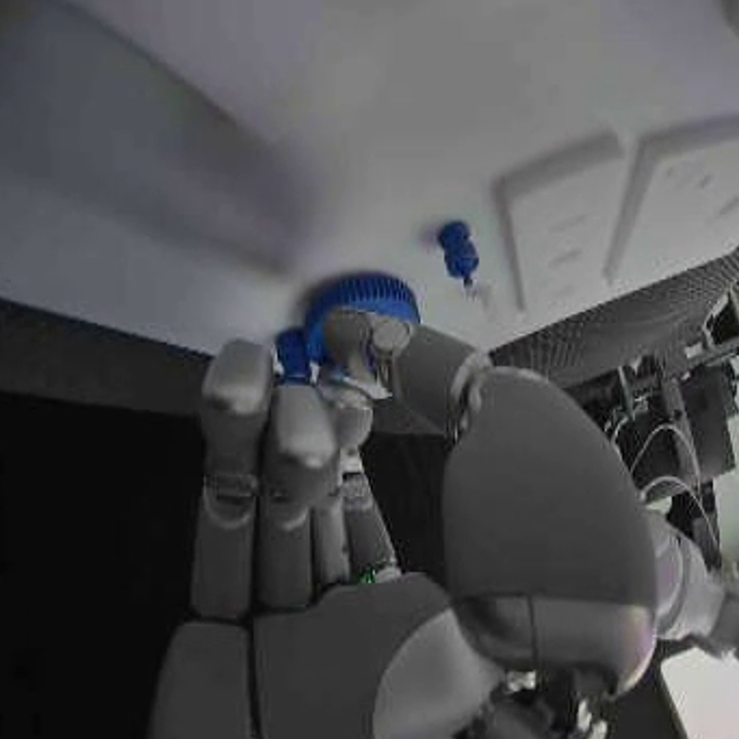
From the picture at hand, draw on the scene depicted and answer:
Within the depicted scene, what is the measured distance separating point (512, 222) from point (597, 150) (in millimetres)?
41

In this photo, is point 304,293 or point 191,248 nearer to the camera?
point 191,248

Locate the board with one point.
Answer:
(323, 83)

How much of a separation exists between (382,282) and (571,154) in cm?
8.8

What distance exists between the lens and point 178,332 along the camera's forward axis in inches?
5.33

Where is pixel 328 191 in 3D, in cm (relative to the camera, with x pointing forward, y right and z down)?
(9.2, -1.4, -4.8)

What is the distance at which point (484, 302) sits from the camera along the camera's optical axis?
17.0 centimetres

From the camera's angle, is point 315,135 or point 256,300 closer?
point 315,135

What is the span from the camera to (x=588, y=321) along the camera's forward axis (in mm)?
244

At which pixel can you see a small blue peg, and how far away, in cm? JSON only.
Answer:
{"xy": [458, 250], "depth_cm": 11.0}

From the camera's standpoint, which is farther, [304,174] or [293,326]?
[293,326]

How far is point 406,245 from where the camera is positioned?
0.122 m

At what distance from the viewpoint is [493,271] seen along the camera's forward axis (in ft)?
0.483

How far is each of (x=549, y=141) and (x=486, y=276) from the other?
75mm

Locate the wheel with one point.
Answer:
(360, 300)

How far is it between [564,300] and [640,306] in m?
0.143

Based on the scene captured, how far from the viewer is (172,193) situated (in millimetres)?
75

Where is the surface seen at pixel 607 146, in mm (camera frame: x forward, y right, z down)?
(75, 85, -70)

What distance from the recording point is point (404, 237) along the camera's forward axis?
11.7 cm

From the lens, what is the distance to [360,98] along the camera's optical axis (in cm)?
6.7
